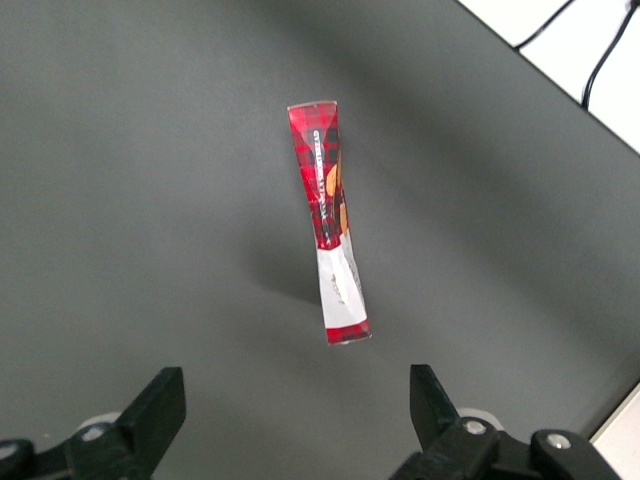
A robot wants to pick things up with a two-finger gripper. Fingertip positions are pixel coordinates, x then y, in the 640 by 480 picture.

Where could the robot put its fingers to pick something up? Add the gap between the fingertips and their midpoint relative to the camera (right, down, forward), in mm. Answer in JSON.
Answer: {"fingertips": [[302, 232], [352, 224]], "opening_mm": 47, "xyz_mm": [4, -16, 362]}

